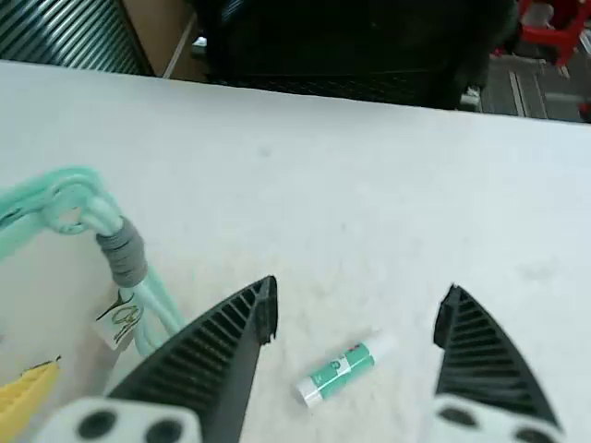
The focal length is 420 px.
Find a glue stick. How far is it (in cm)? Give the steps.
Pixel: (346, 370)
Endpoints: (301, 397), (391, 337)
Size in pixels = √((391 − 301)² + (397 − 337)²) = 108 px
True size ≈ 8.1 cm
Depth = focal length × true size ÷ size in pixels = 420 × 8.1 ÷ 108 = 31.5 cm
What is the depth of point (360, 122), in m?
0.469
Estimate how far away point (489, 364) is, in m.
0.089
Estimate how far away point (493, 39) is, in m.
0.562
